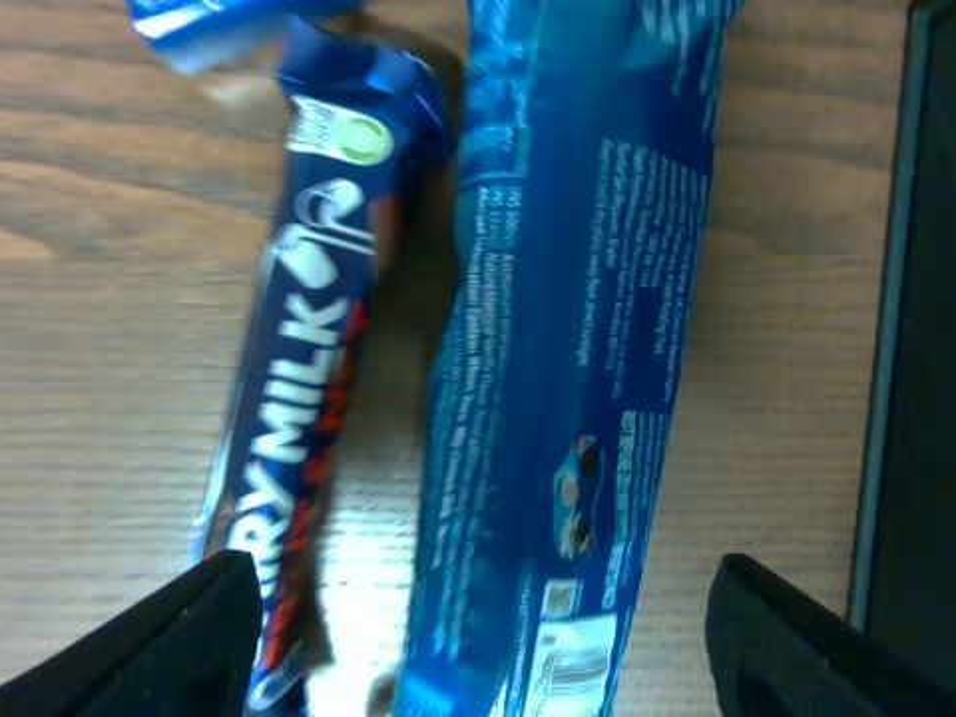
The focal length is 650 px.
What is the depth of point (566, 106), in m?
0.107
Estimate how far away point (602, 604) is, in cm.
11.3
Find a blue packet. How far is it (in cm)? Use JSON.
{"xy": [596, 70], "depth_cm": 10.7}
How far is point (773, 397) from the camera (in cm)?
15.1
